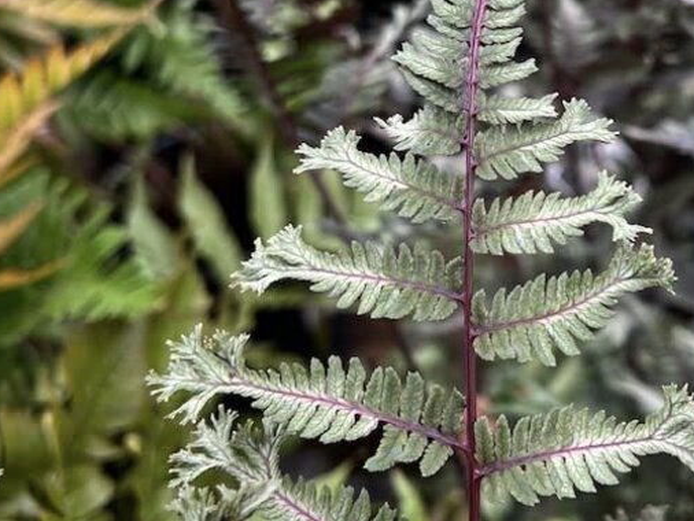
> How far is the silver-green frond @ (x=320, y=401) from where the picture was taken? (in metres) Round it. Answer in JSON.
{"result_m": 0.38}
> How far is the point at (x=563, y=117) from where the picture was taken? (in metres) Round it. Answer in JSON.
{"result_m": 0.39}
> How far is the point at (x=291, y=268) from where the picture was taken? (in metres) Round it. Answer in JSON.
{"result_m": 0.38}
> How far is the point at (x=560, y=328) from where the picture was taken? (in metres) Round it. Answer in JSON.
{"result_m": 0.39}
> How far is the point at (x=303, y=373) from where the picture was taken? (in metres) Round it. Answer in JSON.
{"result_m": 0.39}
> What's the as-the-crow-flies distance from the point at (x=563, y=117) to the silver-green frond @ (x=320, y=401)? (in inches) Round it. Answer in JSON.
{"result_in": 4}
